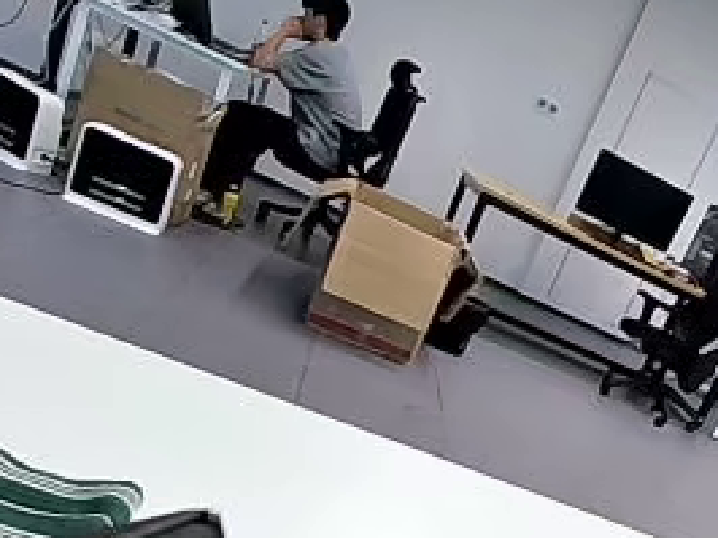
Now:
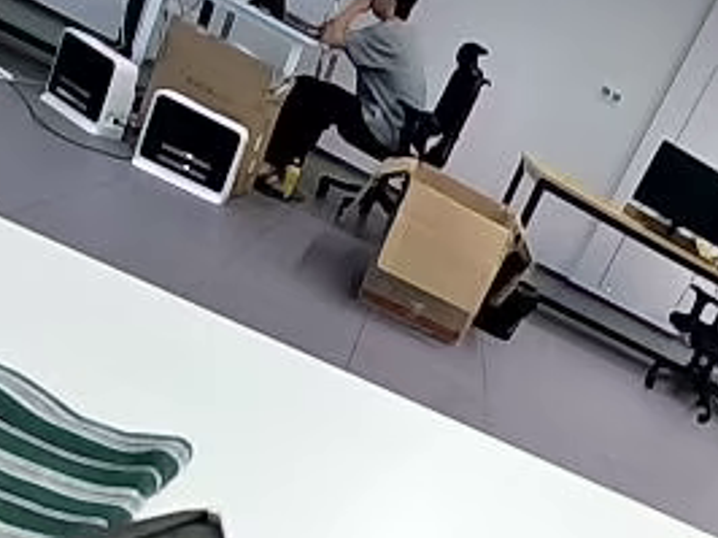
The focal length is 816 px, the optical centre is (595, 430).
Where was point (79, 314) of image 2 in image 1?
[19, 364]
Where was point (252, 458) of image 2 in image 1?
[204, 496]
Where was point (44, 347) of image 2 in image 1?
out of view
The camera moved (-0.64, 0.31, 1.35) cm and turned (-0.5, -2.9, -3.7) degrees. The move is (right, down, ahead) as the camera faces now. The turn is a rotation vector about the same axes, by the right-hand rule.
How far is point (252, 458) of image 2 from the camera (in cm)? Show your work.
In image 1: (204, 496)
Lens distortion: small
Corrected for the turn = (204, 496) rotated by (0.5, 2.9, 3.7) degrees = (251, 464)
Shift in y = 464 − 458 = 6 px, too small to triangulate
Depth ≈ 39.8 cm
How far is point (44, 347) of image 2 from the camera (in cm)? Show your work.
In image 1: out of view, so can't triangulate
Depth ≈ 39.9 cm
